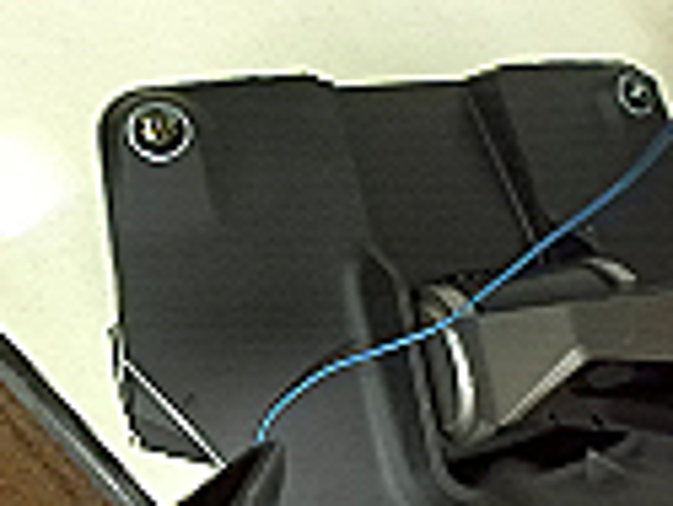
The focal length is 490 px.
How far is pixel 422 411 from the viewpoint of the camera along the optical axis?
0.374 metres

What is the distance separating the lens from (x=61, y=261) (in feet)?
2.193

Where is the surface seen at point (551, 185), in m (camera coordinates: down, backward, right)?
(-0.072, -0.513, 0.229)

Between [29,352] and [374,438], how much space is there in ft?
1.616

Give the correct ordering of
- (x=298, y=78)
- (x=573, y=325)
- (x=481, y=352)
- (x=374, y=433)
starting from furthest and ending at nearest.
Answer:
(x=298, y=78), (x=374, y=433), (x=481, y=352), (x=573, y=325)

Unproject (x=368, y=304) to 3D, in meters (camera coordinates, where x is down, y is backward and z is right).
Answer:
(0.044, -0.420, 0.028)

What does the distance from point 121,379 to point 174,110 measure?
0.763ft

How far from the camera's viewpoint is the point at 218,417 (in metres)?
0.385

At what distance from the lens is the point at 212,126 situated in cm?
45.1

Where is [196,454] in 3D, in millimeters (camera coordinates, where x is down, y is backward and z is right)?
(179, -435, -123)

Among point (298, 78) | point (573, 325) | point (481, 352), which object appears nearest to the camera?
point (573, 325)

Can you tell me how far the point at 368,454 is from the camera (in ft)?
1.283

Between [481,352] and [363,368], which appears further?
[363,368]

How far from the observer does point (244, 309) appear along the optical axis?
1.348ft

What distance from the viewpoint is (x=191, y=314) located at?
405 mm

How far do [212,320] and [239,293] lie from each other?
0.031 m

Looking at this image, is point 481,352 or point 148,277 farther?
point 148,277

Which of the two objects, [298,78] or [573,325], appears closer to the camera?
[573,325]

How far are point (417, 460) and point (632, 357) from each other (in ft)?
0.644

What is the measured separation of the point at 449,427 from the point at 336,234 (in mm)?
187

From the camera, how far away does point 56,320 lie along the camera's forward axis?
2.154 feet

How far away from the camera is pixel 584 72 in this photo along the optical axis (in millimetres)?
567

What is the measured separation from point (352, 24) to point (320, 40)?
68mm
